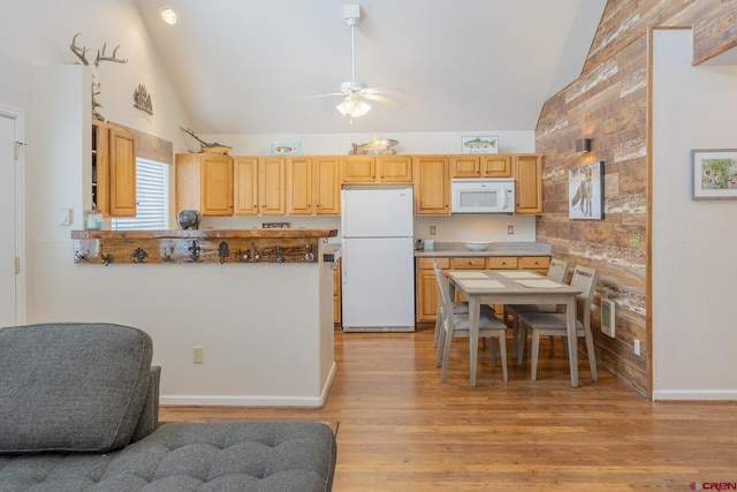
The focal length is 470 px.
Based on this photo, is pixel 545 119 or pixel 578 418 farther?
pixel 545 119

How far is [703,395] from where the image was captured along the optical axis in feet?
10.9

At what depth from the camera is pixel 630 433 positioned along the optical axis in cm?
280

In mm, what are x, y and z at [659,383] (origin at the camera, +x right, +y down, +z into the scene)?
(2034, 958, 3320)

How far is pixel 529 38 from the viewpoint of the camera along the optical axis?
4.85m

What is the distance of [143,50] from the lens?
15.8ft

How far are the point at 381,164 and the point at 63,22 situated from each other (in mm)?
3395

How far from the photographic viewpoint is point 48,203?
3268 millimetres

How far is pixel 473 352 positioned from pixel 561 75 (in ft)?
10.8

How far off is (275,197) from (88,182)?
2.67 meters

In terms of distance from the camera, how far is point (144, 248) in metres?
3.20

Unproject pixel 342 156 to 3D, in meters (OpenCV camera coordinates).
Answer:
(-0.32, -1.10, 5.84)

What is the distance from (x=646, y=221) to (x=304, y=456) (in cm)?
292

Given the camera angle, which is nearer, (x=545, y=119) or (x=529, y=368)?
(x=529, y=368)

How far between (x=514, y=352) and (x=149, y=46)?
4.76 m

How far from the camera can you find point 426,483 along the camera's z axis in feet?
7.48

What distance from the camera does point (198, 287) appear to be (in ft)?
10.6

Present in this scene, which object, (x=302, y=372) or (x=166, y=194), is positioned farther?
(x=166, y=194)

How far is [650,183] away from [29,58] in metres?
4.39

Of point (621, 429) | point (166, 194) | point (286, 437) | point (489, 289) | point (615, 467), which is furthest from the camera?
point (166, 194)

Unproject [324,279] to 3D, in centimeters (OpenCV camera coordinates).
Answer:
(-32, 24, 341)

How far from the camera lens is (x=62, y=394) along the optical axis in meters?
1.63

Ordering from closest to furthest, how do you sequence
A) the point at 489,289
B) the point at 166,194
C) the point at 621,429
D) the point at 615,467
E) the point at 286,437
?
the point at 286,437
the point at 615,467
the point at 621,429
the point at 489,289
the point at 166,194
